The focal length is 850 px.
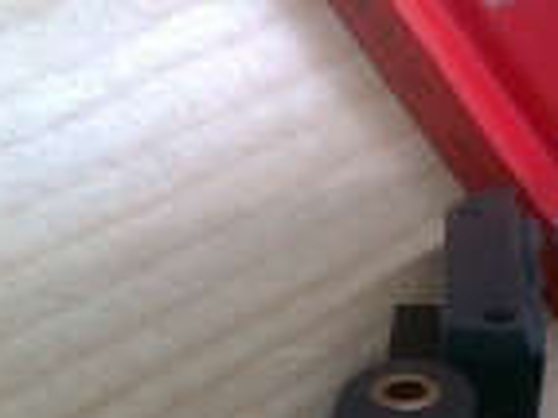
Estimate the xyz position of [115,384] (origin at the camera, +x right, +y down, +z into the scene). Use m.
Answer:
(-0.017, 0.019, 0.094)

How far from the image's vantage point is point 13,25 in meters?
0.100

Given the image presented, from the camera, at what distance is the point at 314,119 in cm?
10.9

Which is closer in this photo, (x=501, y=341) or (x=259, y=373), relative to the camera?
(x=501, y=341)

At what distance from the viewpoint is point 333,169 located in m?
0.108

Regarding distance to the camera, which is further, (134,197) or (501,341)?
(134,197)

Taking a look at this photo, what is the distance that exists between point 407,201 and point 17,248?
4.6 centimetres

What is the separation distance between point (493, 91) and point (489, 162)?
11mm

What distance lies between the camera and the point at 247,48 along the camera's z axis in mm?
108

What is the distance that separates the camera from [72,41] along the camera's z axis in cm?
10.2

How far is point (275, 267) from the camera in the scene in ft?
0.337

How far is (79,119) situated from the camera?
100 millimetres

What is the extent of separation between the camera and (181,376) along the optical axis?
0.316 ft

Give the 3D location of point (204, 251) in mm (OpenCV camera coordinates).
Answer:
(-8, 5, 101)

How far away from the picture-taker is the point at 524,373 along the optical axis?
2.79 inches

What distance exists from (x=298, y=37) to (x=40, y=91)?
31mm

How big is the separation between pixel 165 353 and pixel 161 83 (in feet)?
0.102

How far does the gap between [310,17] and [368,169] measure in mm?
21

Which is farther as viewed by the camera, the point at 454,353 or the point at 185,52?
the point at 185,52

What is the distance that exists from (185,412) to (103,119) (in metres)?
0.034

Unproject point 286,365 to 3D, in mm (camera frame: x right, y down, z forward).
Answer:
(1, 18, 100)
